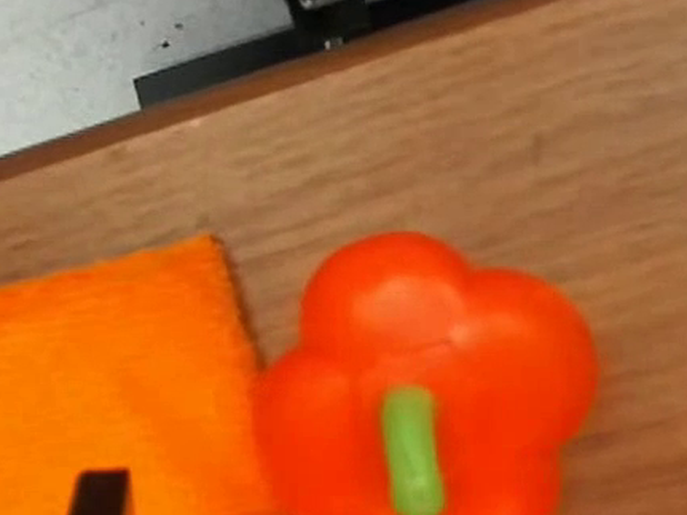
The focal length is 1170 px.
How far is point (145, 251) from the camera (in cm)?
22.5
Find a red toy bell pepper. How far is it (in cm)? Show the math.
Pixel: (427, 394)
Opposite edges: (288, 354), (560, 456)
Apparent size = √((560 − 288)² + (456 − 354)²) = 290 px
True size ≈ 4.2 cm
Depth = focal length × true size ÷ apparent size = 1170 × 4.2 ÷ 290 = 16.9 cm
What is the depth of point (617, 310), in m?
0.217
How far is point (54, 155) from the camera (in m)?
0.235
